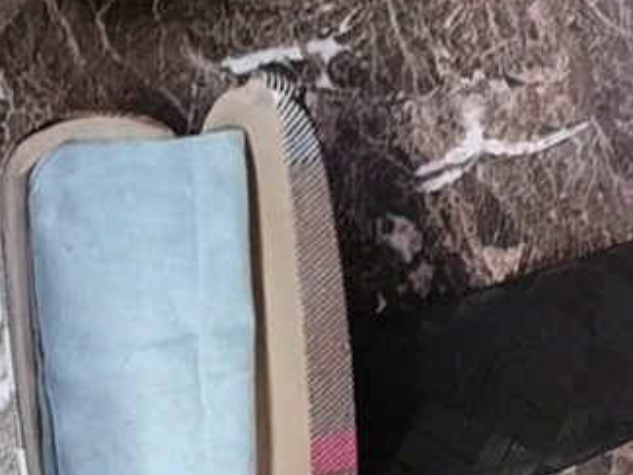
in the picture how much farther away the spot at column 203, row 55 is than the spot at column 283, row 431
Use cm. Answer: Approx. 4.3 centimetres
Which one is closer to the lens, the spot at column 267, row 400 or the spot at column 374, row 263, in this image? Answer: The spot at column 267, row 400
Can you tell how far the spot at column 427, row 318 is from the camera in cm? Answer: Approx. 18.6 centimetres
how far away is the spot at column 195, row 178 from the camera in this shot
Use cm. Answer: Approx. 18.8 centimetres
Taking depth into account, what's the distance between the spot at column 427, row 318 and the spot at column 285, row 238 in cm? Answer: Approx. 5.6 centimetres
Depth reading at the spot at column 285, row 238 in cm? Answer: Approx. 15.2 centimetres
